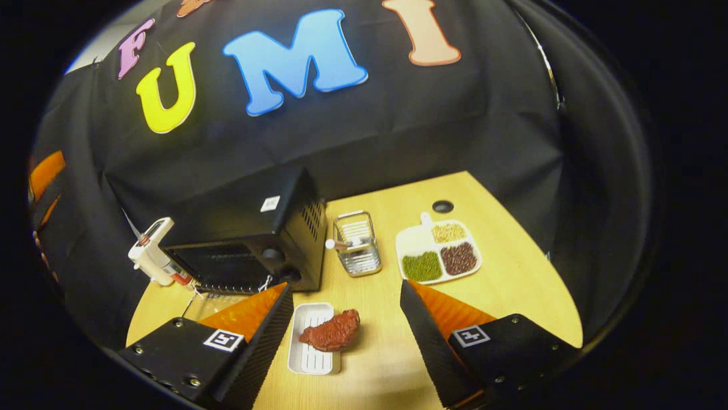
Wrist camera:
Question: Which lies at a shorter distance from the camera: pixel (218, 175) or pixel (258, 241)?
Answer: Pixel (258, 241)

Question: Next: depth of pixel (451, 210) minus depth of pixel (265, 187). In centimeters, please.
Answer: Approx. 7.9 centimeters

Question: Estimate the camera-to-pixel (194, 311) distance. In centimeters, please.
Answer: Approx. 33.3 centimeters

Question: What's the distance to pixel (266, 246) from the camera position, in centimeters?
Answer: Approx. 27.3 centimeters

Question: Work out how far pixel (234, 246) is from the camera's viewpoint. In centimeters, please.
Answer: Approx. 29.7 centimeters

